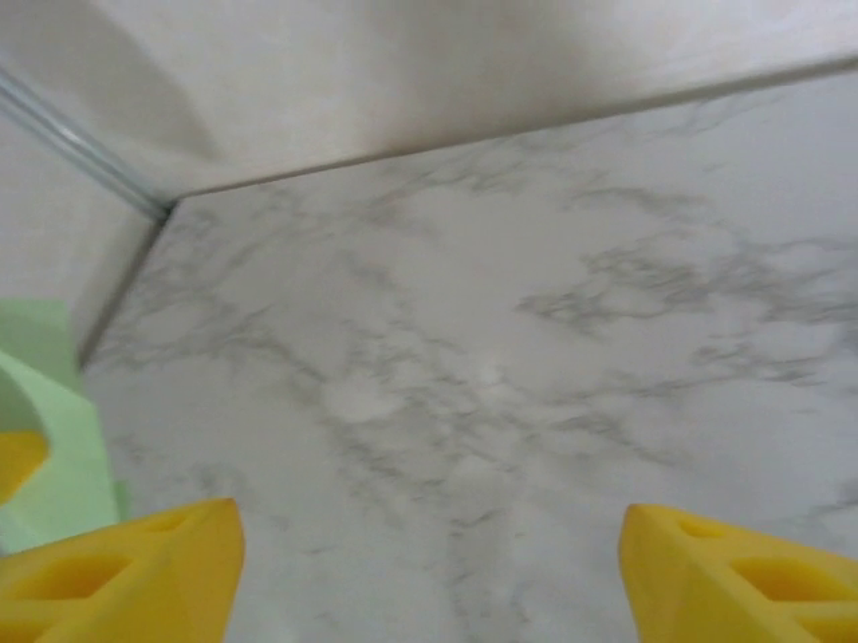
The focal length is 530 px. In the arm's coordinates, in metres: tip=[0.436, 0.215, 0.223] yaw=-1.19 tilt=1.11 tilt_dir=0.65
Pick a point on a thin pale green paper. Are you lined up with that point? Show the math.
Thin pale green paper: pixel (58, 492)
Going straight down, the gripper lands at: (649, 629)
Offset right in the picture: about -0.214 m
Offset up in the picture: about 0.048 m
Picture right, in the arm's axes = (cos(yaw), sin(yaw)) = (cos(-1.19), sin(-1.19)) = (0.372, -0.928)
Picture up, in the arm's axes = (-sin(yaw), cos(yaw)) = (0.928, 0.372)
Move = offset right * picture right + offset up * picture up = -0.214 * (0.372, -0.928) + 0.048 * (0.928, 0.372) = (-0.035, 0.216) m
Goal = tip + move = (0.436, 0.215) + (-0.035, 0.216) = (0.401, 0.431) m
Distance to move = sqrt((-0.035)^2 + 0.216^2) = 0.219 m
Lined up (within 0.02 m)? 0.219 >= 0.02, so no
